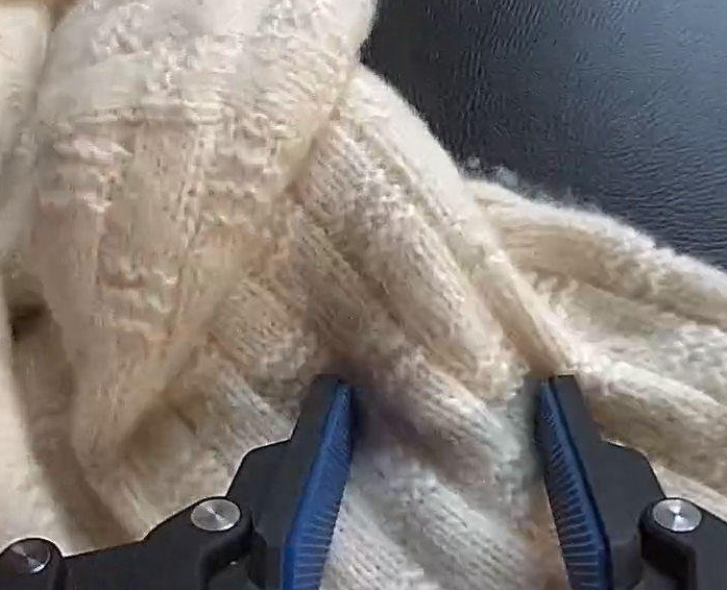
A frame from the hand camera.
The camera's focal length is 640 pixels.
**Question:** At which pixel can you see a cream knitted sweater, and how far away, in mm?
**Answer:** (208, 162), 126 millimeters

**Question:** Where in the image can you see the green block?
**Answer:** I can't see the green block here.

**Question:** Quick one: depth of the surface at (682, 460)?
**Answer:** Roughly 114 millimeters from the viewpoint.

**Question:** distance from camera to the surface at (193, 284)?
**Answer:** Close to 128 millimeters.

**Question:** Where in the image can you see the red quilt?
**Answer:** I don't see the red quilt anywhere in the frame.

